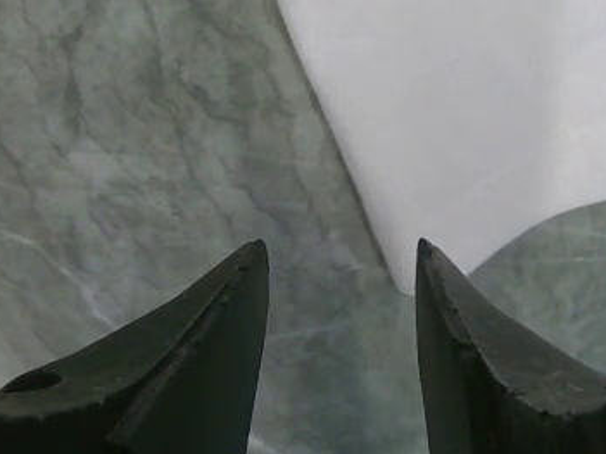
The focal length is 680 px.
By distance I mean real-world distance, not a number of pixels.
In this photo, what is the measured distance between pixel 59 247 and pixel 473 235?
0.407 feet

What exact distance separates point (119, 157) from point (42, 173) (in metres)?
0.02

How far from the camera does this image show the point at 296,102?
0.18 meters

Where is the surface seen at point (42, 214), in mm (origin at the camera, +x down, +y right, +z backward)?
(-3, -68, -183)

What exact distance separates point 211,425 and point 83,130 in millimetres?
98

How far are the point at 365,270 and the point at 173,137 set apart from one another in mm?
74

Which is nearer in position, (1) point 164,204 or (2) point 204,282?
(2) point 204,282

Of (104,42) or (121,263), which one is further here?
(121,263)

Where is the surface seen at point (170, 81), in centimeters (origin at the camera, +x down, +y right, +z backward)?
(-3.7, -3.3, -17.2)

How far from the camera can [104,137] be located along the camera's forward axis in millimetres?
176

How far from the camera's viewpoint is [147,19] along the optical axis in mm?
164

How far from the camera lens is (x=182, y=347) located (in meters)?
0.09

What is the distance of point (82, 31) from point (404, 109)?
86 millimetres

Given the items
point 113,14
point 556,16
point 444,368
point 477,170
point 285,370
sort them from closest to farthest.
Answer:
point 444,368
point 113,14
point 556,16
point 477,170
point 285,370

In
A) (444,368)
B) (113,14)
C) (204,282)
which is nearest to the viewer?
(444,368)

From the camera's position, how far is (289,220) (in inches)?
7.88

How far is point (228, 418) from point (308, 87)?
9.7cm

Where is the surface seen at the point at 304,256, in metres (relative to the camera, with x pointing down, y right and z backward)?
(0.009, 0.001, -0.208)

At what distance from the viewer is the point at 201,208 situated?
0.19 metres

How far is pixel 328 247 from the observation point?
20.8 cm

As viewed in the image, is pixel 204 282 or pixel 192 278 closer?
pixel 204 282

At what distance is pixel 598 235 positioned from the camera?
0.23 metres

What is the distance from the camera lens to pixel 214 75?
174mm
